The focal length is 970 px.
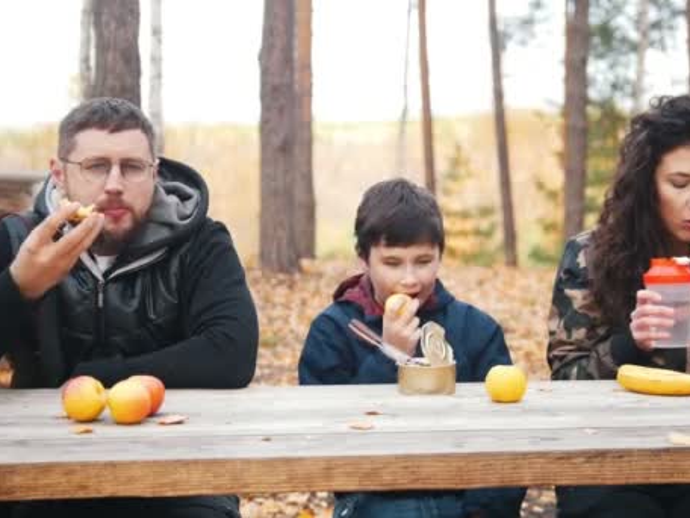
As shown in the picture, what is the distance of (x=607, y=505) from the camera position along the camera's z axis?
2.51 meters

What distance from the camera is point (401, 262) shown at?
3110 mm

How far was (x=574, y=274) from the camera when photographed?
323 centimetres

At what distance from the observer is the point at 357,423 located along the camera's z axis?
224cm

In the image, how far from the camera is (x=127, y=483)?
1.94 meters

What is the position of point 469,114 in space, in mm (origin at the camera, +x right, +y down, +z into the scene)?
(3949, -4572, 30478)

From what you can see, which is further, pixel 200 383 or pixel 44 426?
pixel 200 383

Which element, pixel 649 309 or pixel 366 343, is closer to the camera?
pixel 649 309

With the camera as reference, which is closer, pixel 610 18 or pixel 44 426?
pixel 44 426

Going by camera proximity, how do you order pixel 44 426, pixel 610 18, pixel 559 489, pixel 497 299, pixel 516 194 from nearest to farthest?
1. pixel 44 426
2. pixel 559 489
3. pixel 497 299
4. pixel 610 18
5. pixel 516 194

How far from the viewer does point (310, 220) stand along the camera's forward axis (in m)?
16.8

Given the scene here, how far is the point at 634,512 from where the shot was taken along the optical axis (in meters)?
2.45

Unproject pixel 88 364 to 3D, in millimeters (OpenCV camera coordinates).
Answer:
(-740, 304, 2824)

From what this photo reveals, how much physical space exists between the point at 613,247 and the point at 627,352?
0.43m

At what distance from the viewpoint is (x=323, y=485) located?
1.96 meters

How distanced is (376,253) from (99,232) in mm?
886

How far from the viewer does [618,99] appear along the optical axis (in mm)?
22284

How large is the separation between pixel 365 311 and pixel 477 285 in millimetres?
11939

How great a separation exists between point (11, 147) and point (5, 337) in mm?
22071

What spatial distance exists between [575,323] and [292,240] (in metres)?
10.1

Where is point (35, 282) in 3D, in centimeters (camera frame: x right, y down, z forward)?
(-83, 6, 265)

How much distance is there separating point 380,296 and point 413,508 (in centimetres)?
87

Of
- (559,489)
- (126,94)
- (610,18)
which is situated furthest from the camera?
(610,18)
